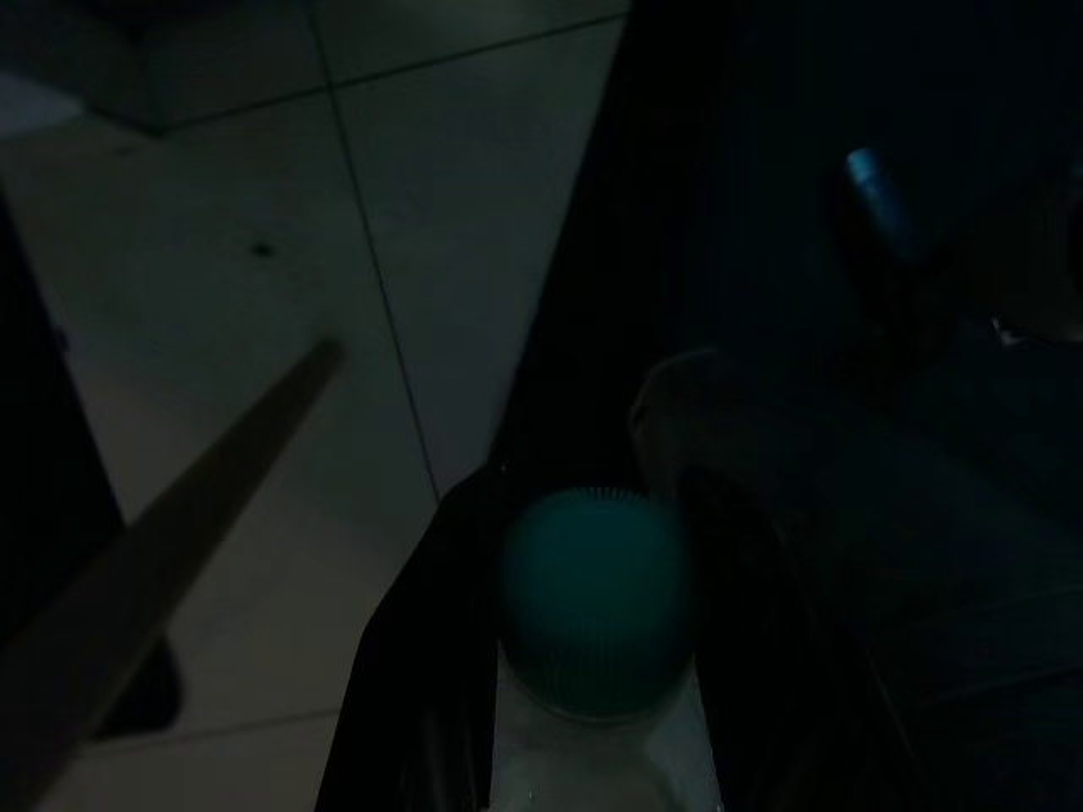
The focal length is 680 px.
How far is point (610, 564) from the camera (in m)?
0.084
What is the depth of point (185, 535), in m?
0.350
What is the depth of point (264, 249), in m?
0.573
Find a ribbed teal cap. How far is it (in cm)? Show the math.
Position in the image: (596, 565)
Opposite edges: (501, 603), (692, 603)
Size in the image = 692 - 501 = 191 px
Real size: about 2.4 cm
Depth = focal length * real size / size in the image = 680 * 2.4 / 191 = 8.5 cm
